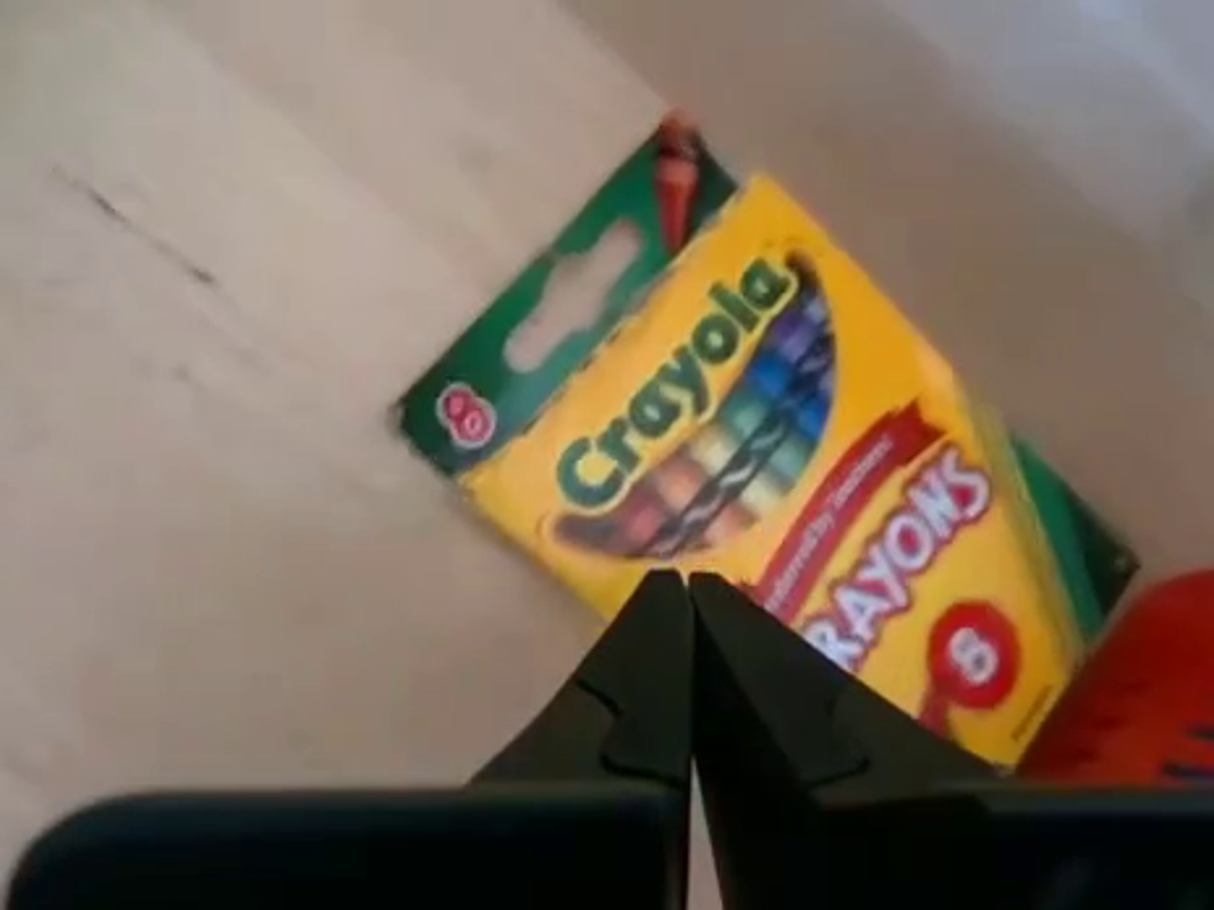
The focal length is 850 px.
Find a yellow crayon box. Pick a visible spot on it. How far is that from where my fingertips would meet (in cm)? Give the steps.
Where the fingertips would meet: pixel (696, 611), depth ≈ 10.9 cm
Yellow crayon box: pixel (788, 498), depth ≈ 13.3 cm
Ahead = object depth - fingertip depth = 13.3 - 10.9 = 2.4 cm
Right of the fingertips ≈ 1.7 cm
Down from the fingertips ≈ -1.4 cm
Total distance = √(ahead² + right² + down²) = √(2.4² + 1.7² + (-1.4)²) = 3.3 cm
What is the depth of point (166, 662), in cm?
11.8
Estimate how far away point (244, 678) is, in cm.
12.0
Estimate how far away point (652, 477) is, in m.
0.128
